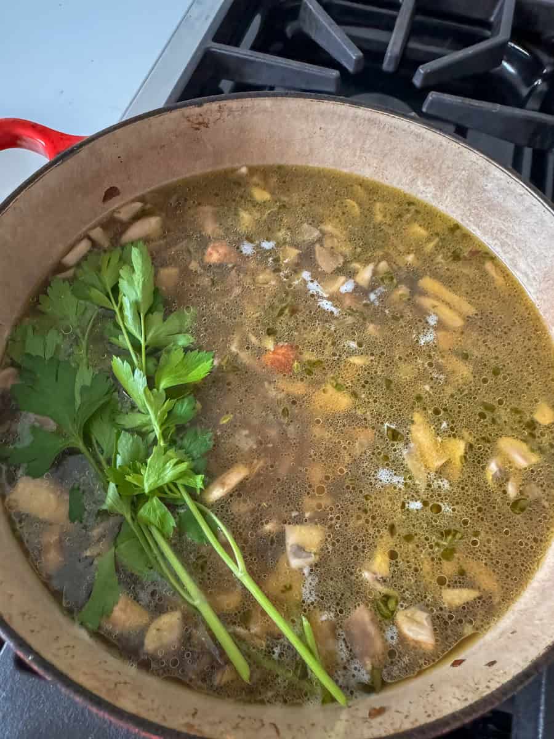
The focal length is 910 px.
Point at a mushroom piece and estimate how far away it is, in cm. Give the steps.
Location: (365, 638)
Opposite edges: (356, 608), (374, 666)
Size in pixels = sqrt((374 - 356)**2 + (666 - 608)**2) = 61 px
Physical size ~ 2.5 cm
Depth = focal length * physical size / size in pixels = 910 * 2.5 / 61 = 37.3 cm
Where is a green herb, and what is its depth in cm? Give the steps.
Location: (144, 442)
Opposite edges: (85, 261), (244, 678)
Size in pixels = sqrt((244 - 85)**2 + (678 - 261)**2) = 446 px
Physical size ~ 19.4 cm
Depth = focal length * physical size / size in pixels = 910 * 19.4 / 446 = 39.6 cm
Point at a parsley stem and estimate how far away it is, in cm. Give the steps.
Location: (259, 594)
Opposite edges: (178, 486), (345, 705)
Size in pixels = sqrt((345 - 178)**2 + (705 - 486)**2) = 275 px
Physical size ~ 11.1 cm
Depth = focal length * physical size / size in pixels = 910 * 11.1 / 275 = 36.7 cm
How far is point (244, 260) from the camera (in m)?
0.47
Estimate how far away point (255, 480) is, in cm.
40.9
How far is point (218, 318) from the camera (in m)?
0.45
